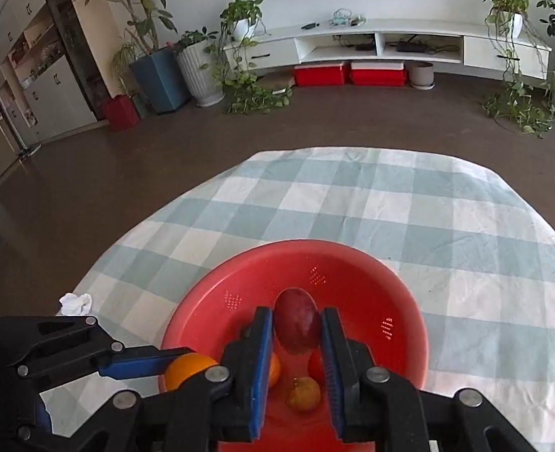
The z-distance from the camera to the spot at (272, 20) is 1.85 meters.
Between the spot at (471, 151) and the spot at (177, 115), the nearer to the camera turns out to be the spot at (471, 151).
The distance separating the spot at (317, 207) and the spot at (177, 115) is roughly 2.25 meters.
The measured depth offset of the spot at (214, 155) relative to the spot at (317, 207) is 1.24 meters.
